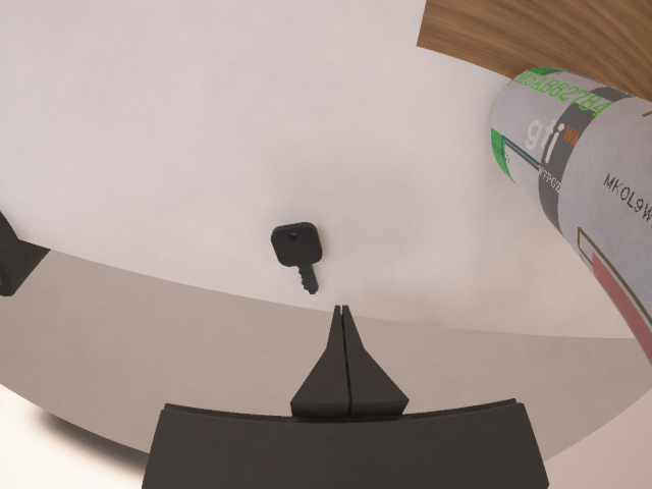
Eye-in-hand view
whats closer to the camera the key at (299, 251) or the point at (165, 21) point at (165, 21)
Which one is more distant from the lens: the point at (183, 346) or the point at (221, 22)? point at (183, 346)
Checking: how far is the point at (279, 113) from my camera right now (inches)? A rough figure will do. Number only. 4
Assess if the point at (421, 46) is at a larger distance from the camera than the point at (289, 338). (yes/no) No
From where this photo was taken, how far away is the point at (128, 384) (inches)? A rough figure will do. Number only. 68
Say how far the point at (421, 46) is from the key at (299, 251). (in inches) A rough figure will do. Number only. 4
